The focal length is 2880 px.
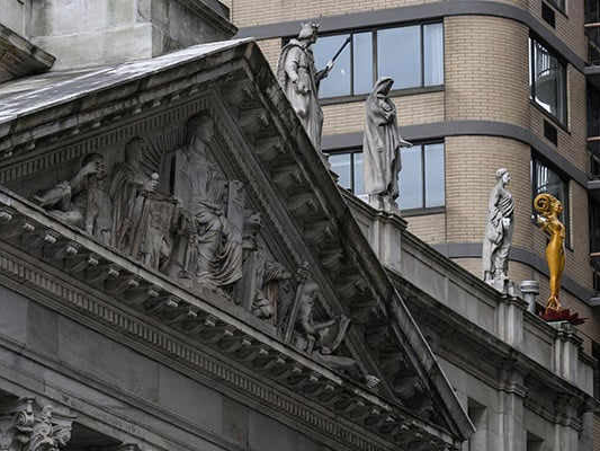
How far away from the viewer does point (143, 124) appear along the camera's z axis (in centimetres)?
4472

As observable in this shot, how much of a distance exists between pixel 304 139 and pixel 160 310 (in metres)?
5.20

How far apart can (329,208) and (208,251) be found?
362 cm

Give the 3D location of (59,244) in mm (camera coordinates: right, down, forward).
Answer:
(-3492, 269, 41726)

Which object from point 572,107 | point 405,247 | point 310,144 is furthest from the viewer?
point 572,107

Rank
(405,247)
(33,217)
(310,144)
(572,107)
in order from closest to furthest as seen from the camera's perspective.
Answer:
(33,217)
(310,144)
(405,247)
(572,107)

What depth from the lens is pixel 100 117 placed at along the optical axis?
4269cm

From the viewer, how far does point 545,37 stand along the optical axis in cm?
7550

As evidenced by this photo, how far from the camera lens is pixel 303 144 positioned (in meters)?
48.5

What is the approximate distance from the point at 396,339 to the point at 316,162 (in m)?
4.73

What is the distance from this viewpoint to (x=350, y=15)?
74.1 m

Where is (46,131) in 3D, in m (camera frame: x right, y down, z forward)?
(-3.63, -1.35, 41.26)

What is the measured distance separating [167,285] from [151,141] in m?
2.40

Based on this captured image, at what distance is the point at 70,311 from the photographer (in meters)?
42.9

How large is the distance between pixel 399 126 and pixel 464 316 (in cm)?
1259

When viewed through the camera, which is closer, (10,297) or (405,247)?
(10,297)

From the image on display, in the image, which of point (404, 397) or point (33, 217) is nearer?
point (33, 217)

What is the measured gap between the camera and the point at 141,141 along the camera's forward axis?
44684 millimetres

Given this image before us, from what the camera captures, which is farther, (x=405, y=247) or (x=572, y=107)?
(x=572, y=107)

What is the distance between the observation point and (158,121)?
1776 inches

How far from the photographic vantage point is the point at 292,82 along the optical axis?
52.9 metres

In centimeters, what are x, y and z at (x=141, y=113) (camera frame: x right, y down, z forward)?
(-244, -172, 4415)

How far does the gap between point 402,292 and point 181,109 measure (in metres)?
12.5
